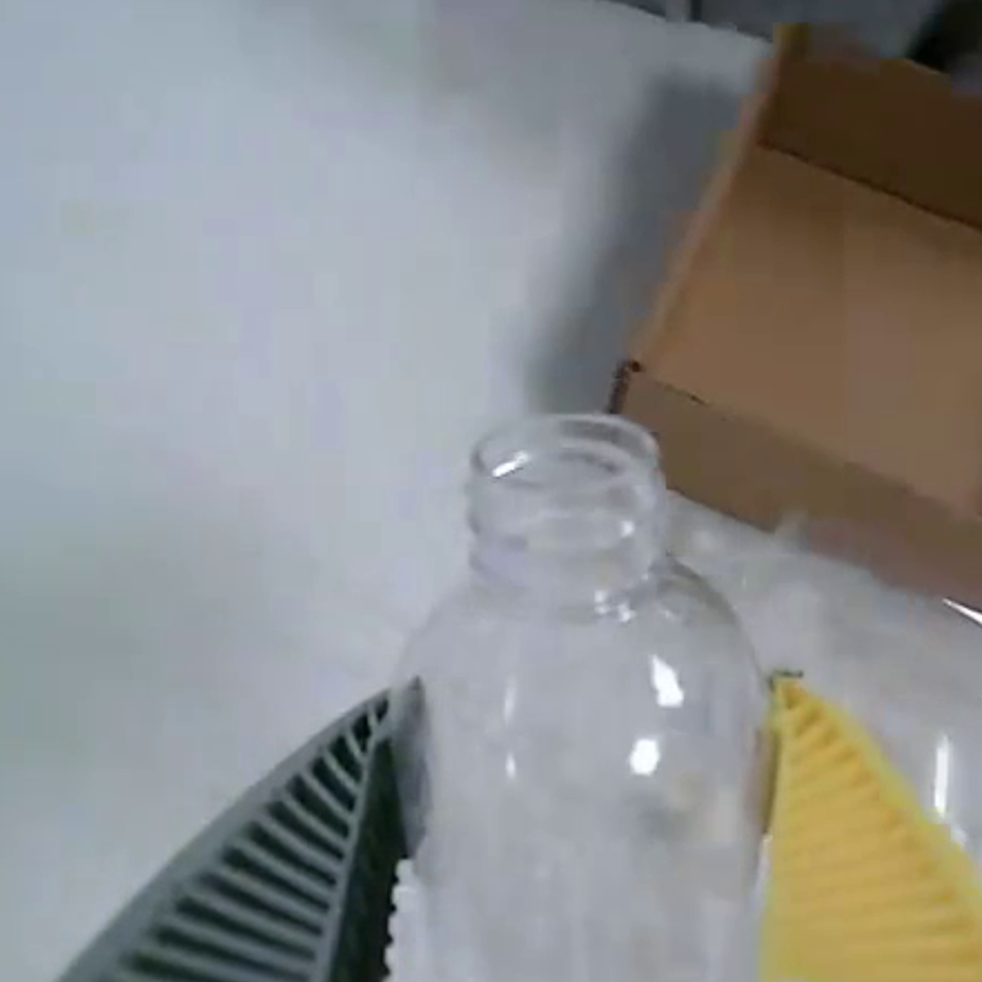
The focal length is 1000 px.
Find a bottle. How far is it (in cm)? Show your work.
Pixel: (515, 704)
Edges: (399, 735), (758, 735)
Apparent size = 758 − 399 = 359 px
Physical size ≈ 4.2 cm
Distance = focal length × physical size / apparent size = 1000 × 4.2 / 359 = 11.7 cm
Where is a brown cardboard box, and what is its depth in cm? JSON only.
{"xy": [931, 337], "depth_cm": 34.5}
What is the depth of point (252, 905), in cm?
8.9
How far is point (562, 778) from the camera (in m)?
0.113
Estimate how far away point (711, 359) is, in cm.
33.7
